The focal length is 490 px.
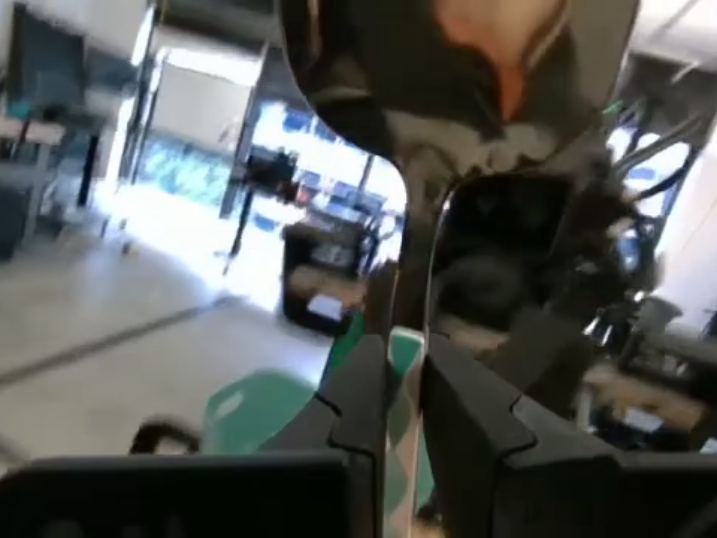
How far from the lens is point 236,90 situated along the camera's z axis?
478.8cm

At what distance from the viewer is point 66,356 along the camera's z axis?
7.603 feet

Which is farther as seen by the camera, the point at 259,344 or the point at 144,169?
the point at 144,169

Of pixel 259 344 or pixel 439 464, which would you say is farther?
pixel 259 344

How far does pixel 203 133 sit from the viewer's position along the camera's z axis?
4892 millimetres

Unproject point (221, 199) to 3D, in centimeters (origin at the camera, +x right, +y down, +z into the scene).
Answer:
(-140.4, -71.3, 497.5)

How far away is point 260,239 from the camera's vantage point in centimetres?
490.3

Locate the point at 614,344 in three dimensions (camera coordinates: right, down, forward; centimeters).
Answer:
(10.2, 3.0, 19.2)

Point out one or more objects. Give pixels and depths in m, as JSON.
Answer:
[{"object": "bowl", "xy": [474, 120], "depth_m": 0.131}]

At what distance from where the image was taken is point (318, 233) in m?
0.216

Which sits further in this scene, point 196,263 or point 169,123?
point 169,123

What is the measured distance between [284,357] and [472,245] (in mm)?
2984

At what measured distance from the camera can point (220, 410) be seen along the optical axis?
0.600m

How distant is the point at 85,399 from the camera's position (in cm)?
204.8

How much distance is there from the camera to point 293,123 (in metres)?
4.782

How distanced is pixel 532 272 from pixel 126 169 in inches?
215.54

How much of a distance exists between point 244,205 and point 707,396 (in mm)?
4919

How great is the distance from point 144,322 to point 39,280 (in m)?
0.752
